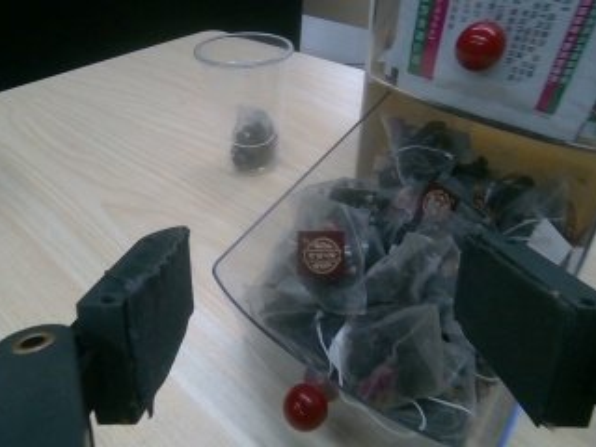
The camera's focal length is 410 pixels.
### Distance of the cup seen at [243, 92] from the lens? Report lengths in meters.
roughly 0.275 meters

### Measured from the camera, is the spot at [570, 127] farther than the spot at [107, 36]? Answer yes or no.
no

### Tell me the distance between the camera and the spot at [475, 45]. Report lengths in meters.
roughly 0.150 meters

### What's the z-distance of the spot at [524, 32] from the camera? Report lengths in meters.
roughly 0.149 meters

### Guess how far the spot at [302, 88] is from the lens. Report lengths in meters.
roughly 0.465 meters

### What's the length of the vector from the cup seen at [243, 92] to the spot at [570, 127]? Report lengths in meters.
roughly 0.192 meters

